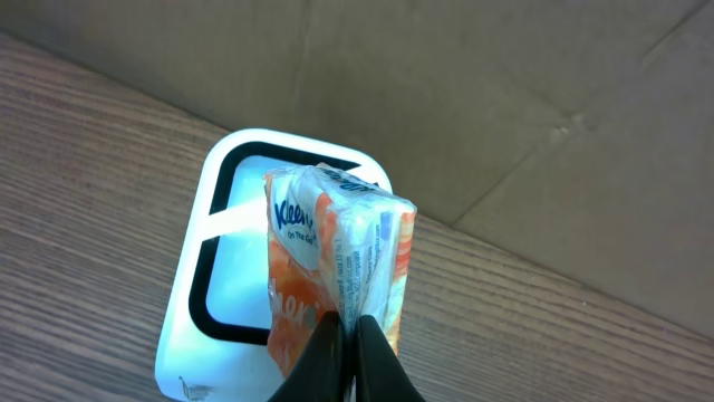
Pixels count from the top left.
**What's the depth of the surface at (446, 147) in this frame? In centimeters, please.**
Its depth is about 23.0 cm.

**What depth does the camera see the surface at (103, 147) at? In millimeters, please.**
The depth is 238 mm.

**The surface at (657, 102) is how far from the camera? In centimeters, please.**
Estimated at 16.6 cm.

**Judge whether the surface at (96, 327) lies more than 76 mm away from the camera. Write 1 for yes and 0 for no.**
1

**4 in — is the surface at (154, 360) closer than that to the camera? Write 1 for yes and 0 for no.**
0

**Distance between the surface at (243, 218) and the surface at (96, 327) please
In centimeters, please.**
About 11.1 cm.

